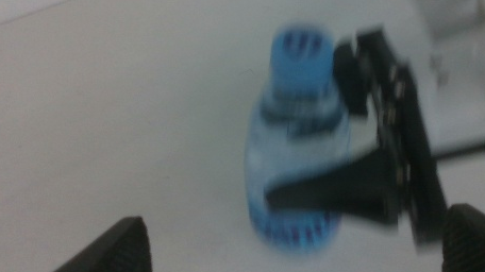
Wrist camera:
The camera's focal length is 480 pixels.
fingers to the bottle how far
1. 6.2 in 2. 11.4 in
1.
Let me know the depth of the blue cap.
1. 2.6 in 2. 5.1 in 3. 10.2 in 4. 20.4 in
3.
